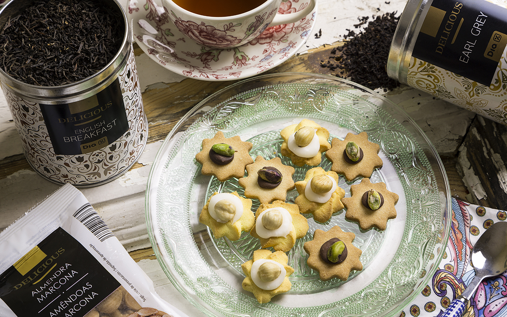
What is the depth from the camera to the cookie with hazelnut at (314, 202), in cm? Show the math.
Edge pixels: (320, 167), (320, 222)
Actual size across the view ~ 4.1 cm
Size in the image = 222 - 167 = 55 px
Focal length ~ 970 px
Distance from the camera = focal length * actual size / size in the image = 970 * 4.1 / 55 = 72.3 cm
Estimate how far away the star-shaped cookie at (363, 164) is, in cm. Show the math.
Edge pixels: (325, 156), (379, 156)
Actual size across the view ~ 4.1 cm
Size in the image = 379 - 325 = 54 px
Distance from the camera = focal length * actual size / size in the image = 970 * 4.1 / 54 = 73.6 cm
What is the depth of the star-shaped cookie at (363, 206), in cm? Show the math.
Edge pixels: (341, 200), (398, 200)
Actual size across the view ~ 4.2 cm
Size in the image = 398 - 341 = 57 px
Distance from the camera = focal length * actual size / size in the image = 970 * 4.2 / 57 = 71.5 cm
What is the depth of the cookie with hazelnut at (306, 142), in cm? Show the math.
Edge pixels: (280, 146), (331, 146)
Actual size across the view ~ 3.8 cm
Size in the image = 331 - 280 = 51 px
Distance from the camera = focal length * actual size / size in the image = 970 * 3.8 / 51 = 72.3 cm
